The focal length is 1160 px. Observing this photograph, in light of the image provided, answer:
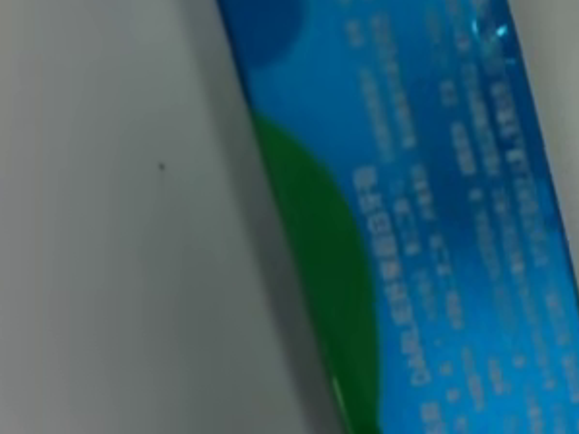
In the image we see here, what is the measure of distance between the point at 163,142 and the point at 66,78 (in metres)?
0.02

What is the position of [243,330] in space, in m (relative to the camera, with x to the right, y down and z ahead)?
(-0.009, 0.023, 0.237)

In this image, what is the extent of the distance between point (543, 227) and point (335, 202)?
0.03 meters

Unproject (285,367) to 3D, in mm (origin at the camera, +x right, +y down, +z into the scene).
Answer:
(-1, 30, 239)

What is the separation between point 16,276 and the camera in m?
0.23

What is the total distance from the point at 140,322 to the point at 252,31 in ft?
0.28

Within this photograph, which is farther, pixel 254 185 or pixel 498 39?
pixel 254 185

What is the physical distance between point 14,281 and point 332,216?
0.08 meters

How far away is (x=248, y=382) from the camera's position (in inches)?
9.42

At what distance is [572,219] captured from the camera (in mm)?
228

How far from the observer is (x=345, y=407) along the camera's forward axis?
0.596 ft

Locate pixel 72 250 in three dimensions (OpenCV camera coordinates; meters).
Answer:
(-0.042, 0.006, 0.232)

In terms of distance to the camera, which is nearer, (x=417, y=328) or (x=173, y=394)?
(x=417, y=328)

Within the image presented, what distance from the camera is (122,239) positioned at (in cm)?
23.3

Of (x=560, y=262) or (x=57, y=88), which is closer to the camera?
(x=560, y=262)

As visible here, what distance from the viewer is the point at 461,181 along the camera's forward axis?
17.4 centimetres

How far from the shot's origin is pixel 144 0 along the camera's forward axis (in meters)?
0.22

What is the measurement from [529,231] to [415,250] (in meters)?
0.02

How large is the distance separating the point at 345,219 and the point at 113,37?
0.07 metres

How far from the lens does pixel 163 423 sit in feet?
0.79

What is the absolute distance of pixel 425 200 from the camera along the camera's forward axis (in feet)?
0.57
